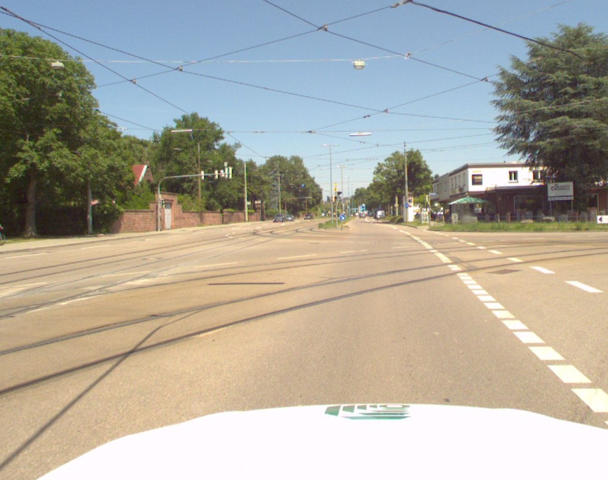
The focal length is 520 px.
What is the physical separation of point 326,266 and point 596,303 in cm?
808

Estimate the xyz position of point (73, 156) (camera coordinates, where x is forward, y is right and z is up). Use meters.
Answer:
(37.77, -15.61, 5.83)

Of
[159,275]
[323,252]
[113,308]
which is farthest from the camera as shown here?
[323,252]

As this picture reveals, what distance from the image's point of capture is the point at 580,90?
42.8 metres

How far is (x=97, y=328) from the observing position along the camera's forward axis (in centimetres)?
773

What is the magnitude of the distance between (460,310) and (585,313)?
1818 mm

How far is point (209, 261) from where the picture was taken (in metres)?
18.4

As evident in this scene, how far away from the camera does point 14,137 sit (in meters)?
36.6

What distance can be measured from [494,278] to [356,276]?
3.25 m

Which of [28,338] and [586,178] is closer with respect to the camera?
[28,338]

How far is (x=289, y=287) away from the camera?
11.2m

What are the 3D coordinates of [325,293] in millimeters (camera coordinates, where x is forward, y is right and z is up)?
(10137, 486, -995)

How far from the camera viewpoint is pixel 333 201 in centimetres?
5099

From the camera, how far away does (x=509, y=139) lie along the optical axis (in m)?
44.8

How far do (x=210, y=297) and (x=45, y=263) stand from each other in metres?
12.5

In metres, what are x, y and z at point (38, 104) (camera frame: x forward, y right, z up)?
(37.37, -17.79, 9.19)

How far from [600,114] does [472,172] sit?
1888 cm

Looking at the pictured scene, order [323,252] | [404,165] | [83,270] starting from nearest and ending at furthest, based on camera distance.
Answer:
[83,270] → [323,252] → [404,165]

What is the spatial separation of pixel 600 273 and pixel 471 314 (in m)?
5.91

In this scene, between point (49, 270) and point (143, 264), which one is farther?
point (143, 264)

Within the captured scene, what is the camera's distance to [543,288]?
31.8ft

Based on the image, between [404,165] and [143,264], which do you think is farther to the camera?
[404,165]

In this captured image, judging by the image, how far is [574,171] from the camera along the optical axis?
4320 centimetres
